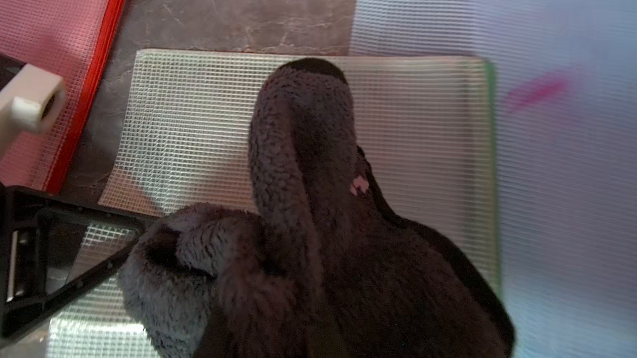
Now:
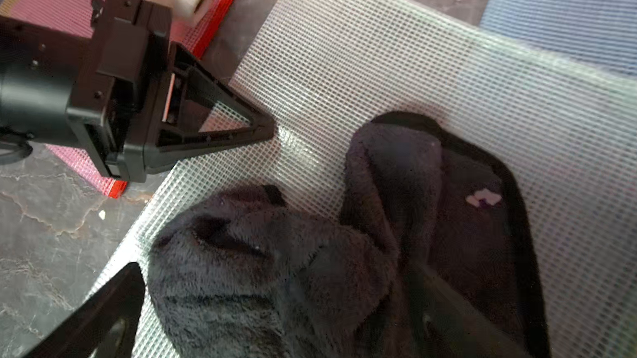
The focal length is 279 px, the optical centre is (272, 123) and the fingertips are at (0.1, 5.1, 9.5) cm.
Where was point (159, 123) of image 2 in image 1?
[3, 306]
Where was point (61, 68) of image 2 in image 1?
out of view
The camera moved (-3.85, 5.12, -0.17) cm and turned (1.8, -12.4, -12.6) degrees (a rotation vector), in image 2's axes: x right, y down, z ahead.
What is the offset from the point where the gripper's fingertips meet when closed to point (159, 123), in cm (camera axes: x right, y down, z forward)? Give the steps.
In image 1: (3, 306)
Lens distortion: small, but non-square pixels can throw off triangulation
Depth ~ 14.4 cm
Right of the camera = (x - centre x) * depth / focal length = (159 - 272) * 14.4 / 279 = -5.8 cm
Down from the camera = (y - centre y) * depth / focal length = (123 - 123) * 14.4 / 279 = 0.0 cm
From the fingertips = (right, down, depth) - fingertips = (-5.8, 0.0, 14.4) - (0.1, 5.1, 9.5) = (-5.9, -5.1, 4.9) cm
Between the fingers? no
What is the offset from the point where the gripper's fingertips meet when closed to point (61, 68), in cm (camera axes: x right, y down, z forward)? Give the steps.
In image 1: out of view, so can't triangulate
Depth ~ 13.1 cm
Right of the camera ~ -9.9 cm
Down from the camera ~ -2.4 cm
From the fingertips = (right, down, depth) - fingertips = (-9.9, -2.4, 13.1) - (0.1, 5.1, 9.5) = (-10.0, -7.5, 3.6) cm
Between the fingers? no
